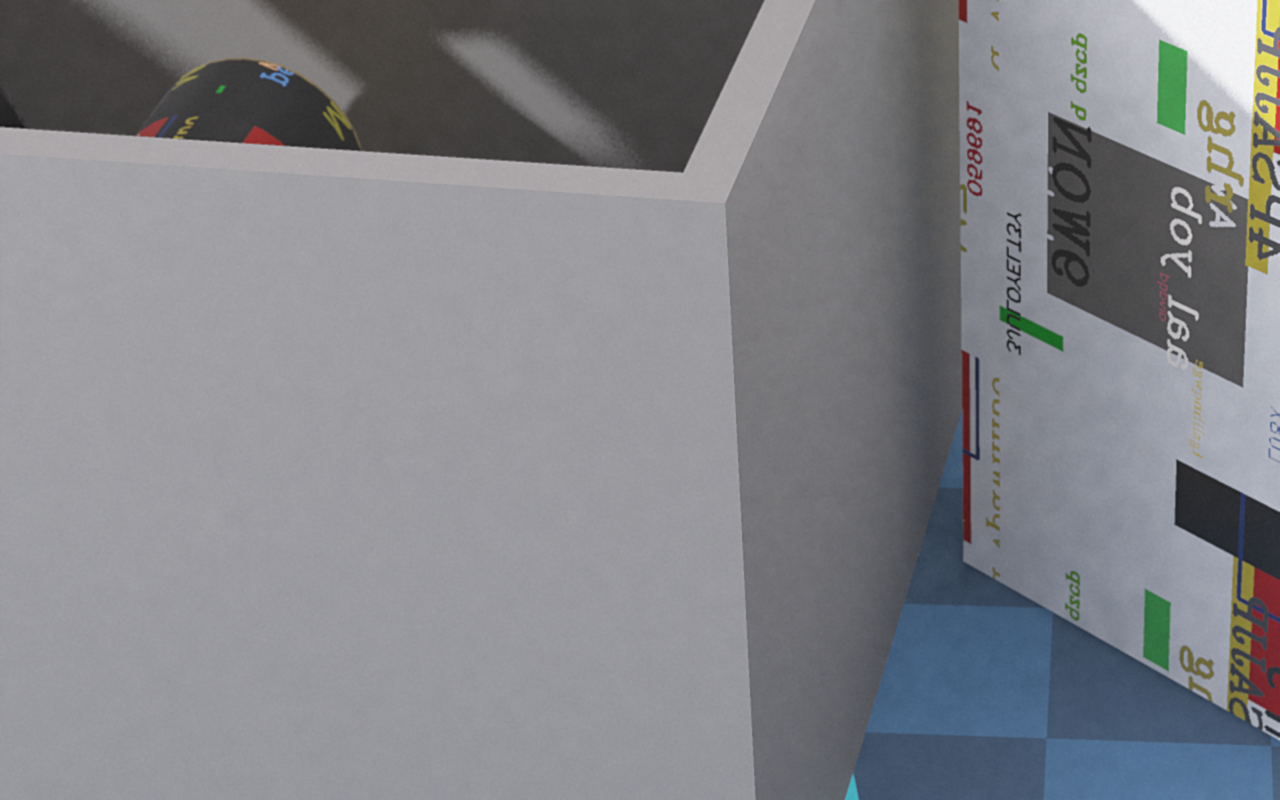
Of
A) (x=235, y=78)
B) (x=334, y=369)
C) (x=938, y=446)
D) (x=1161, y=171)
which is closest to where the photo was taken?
(x=334, y=369)

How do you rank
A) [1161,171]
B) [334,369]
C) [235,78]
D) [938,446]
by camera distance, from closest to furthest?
[334,369], [1161,171], [938,446], [235,78]

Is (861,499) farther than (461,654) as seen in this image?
Yes

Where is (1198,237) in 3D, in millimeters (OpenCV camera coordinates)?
(102, -30, 626)

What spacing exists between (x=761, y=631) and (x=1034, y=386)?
0.450 feet

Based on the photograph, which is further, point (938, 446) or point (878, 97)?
point (938, 446)

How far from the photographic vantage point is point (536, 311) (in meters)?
0.526

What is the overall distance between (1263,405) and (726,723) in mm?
132

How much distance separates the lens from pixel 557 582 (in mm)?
554

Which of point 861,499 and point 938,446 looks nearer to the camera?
point 861,499

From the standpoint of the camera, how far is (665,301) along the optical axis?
0.520m

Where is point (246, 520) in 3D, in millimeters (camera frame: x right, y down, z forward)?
(-64, 20, 562)

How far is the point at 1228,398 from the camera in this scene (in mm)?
637

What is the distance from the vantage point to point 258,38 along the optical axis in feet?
2.816

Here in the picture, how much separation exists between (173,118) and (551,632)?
0.885ft

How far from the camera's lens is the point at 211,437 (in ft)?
1.819

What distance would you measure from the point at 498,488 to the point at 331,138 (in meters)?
0.275

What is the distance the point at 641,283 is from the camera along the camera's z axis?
1.702 ft

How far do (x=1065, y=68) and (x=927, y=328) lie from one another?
0.090 m

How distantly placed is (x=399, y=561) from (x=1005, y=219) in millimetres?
165

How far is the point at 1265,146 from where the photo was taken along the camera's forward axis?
603 millimetres

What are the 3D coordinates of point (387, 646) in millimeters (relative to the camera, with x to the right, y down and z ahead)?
(-42, 41, 569)

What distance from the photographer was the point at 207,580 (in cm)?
57.1
